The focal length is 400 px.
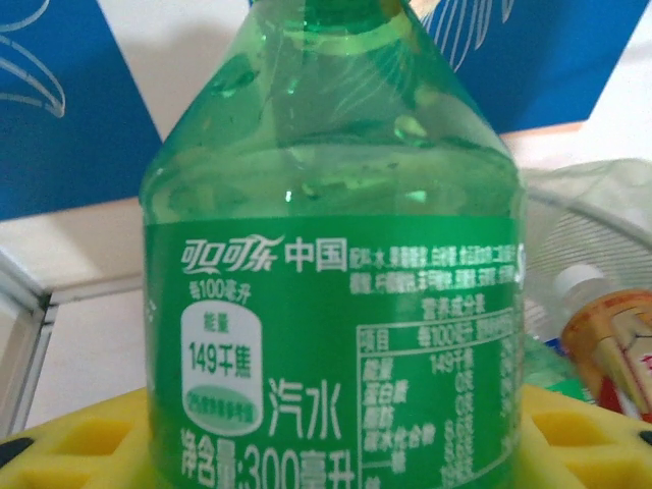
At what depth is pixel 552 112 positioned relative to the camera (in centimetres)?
51.2

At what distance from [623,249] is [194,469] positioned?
0.262 meters

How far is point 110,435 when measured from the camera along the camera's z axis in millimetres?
72

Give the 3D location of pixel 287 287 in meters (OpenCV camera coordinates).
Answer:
(-0.005, 0.006, 0.053)

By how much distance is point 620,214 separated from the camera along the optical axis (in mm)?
227

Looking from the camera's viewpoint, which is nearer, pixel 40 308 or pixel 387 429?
pixel 387 429

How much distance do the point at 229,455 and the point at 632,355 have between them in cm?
20.0

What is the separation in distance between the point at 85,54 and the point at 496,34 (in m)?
0.406

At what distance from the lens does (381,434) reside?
0.053 m

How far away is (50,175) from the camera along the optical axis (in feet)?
1.460

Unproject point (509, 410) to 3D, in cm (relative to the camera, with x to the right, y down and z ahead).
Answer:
(2.9, 2.6, 6.3)

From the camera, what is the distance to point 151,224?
0.066 metres

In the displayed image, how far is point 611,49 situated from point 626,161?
345 mm

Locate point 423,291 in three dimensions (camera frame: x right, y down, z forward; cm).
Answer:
(1.3, 0.7, 5.5)

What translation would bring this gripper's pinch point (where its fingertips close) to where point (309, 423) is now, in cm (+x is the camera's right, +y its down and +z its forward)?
(-0.4, -1.1, -4.1)

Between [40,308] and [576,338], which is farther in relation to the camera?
[40,308]

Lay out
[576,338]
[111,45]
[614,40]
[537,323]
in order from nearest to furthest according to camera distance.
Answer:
[576,338]
[537,323]
[111,45]
[614,40]

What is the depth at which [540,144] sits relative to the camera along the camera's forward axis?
55.0 centimetres

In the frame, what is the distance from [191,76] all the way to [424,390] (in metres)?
0.414

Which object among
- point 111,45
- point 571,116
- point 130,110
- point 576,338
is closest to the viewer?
point 576,338

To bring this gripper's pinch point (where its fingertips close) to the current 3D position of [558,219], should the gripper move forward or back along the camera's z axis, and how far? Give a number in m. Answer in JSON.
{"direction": "forward", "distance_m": 0.152}

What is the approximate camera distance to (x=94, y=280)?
0.586 metres

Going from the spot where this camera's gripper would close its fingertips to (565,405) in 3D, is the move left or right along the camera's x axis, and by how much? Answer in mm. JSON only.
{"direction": "right", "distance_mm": 42}

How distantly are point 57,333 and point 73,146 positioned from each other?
0.869 feet

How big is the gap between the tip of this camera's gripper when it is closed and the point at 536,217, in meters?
0.210

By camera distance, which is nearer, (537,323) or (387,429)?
(387,429)

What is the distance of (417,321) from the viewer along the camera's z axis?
0.179 ft
